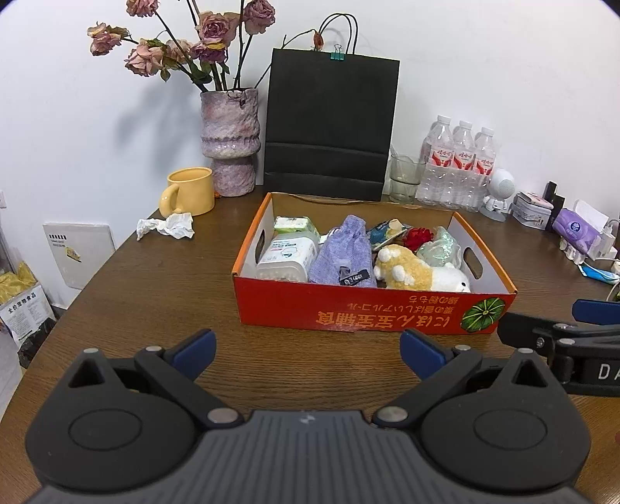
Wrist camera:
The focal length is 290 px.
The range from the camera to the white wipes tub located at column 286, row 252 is 363 mm.
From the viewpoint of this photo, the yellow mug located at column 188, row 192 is 516 mm away.
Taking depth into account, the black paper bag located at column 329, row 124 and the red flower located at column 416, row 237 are 284 mm apart.
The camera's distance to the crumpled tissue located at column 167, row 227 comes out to 485 mm.
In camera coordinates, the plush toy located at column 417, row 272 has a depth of 328 mm.
